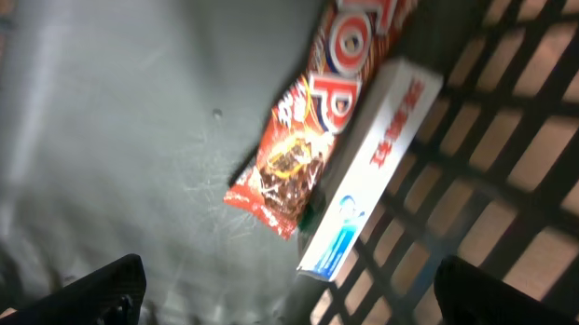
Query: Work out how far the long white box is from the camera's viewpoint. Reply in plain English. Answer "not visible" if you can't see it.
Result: Depth: 157 millimetres.
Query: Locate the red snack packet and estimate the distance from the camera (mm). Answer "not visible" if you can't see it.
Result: (x=301, y=136), 186 millimetres
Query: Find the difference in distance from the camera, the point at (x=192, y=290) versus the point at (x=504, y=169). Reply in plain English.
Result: Just about 106 millimetres.
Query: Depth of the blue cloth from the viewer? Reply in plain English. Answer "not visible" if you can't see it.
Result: not visible
